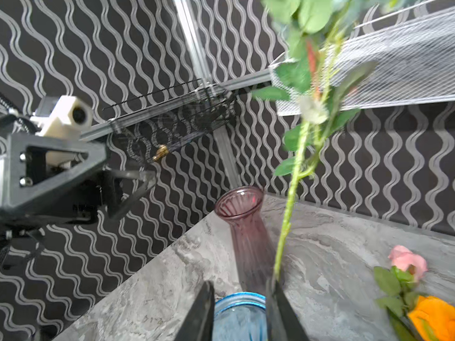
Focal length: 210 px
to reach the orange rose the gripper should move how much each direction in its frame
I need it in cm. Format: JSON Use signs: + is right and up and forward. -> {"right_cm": 28.6, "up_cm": -22.4, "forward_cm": 13.2}
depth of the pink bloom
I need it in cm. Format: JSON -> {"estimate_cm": 40.0}
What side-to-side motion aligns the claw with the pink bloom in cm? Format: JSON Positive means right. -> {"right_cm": 30.8}
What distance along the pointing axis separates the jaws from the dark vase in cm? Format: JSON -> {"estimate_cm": 29.8}
